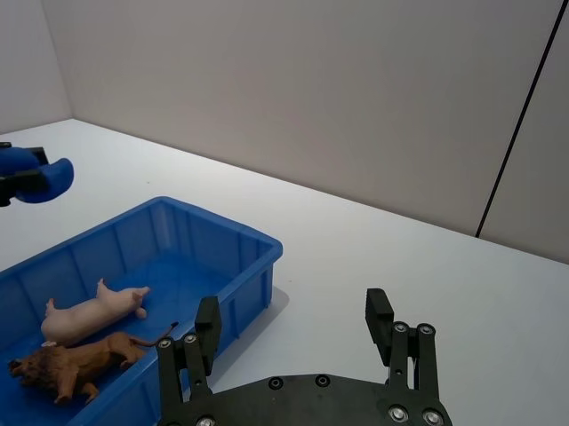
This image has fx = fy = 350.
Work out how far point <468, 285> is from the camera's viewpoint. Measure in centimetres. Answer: 39.8 cm.
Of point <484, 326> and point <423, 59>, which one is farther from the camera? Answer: Point <423, 59>.
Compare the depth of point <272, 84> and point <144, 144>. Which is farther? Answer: Point <144, 144>.
